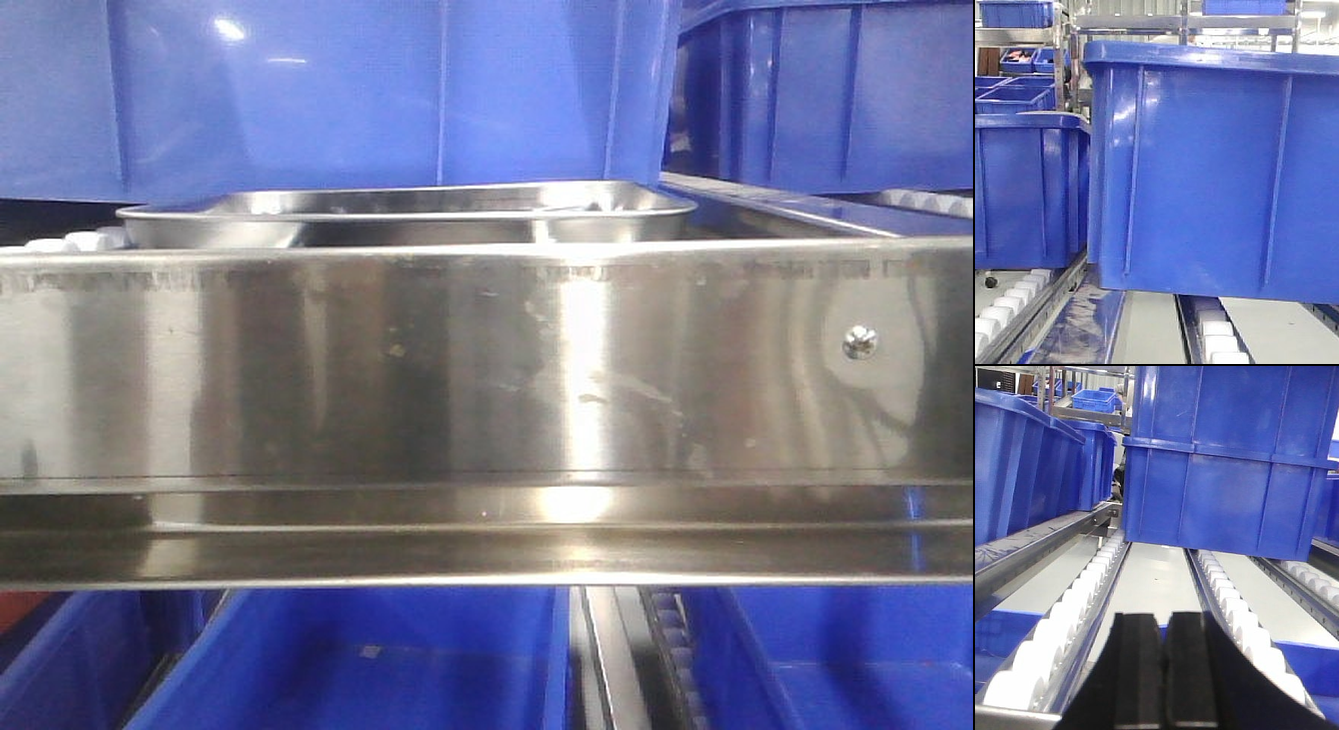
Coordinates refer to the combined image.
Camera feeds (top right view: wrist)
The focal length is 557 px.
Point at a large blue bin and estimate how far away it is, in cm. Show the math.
Position in the image: (1298, 167)
Edges: (1289, 300), (1306, 55)
Apparent size = √((1306 − 1289)² + (300 − 55)²) = 246 px
Physical size ≈ 17.2 cm
Depth = focal length × physical size ÷ apparent size = 557 × 17.2 ÷ 246 = 38.9 cm
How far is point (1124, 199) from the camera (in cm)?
39.8
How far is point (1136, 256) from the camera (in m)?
0.41
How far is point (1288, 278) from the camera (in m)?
0.41
